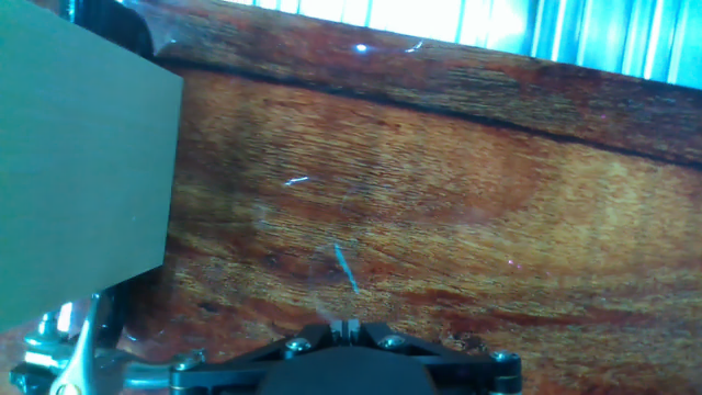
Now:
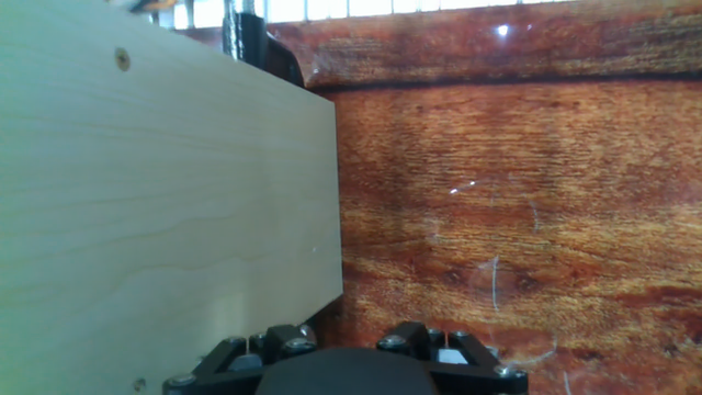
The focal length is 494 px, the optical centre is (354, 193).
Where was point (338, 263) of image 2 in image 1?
[162, 235]
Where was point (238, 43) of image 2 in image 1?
[77, 4]
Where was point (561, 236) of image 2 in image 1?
[367, 236]
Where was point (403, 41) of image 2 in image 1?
[259, 34]
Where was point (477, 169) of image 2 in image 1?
[308, 167]
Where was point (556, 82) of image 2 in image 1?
[385, 104]
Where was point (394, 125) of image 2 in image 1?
[239, 112]
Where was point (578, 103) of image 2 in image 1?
[399, 126]
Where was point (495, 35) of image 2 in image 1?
[341, 51]
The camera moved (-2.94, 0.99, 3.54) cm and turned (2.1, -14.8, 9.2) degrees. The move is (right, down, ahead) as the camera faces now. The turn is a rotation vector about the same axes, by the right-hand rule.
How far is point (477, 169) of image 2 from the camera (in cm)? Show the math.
Match in image 1: (308, 167)
Lens distortion: small
With the camera's turn undone = (308, 167) rotated by (-2.1, 14.8, -9.2) degrees = (434, 182)
Parallax in x = 434 - 477 = -43 px
Pixels from centre = 434 - 354 = 80 px
Depth = (focal length × move right - pixels from centre × move ahead) / parallax = (494 × (-2.94) - 80 × 3.54) / (-43) = (-1452.36 - 283.2) / (-43) = -1735.56 / (-43) = 40.4 cm
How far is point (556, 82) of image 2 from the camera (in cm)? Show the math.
Match in image 1: (385, 104)
Lens distortion: small
With the camera's turn undone = (385, 104) rotated by (-2.1, 14.8, -9.2) degrees = (503, 104)
Parallax in x = 503 - 556 = -53 px
Pixels from centre = 503 - 354 = 149 px
Depth = (focal length × move right - pixels from centre × move ahead) / parallax = (494 × (-2.94) - 149 × 3.54) / (-53) = (-1452.36 - 527.46) / (-53) = -1979.82 / (-53) = 37.4 cm
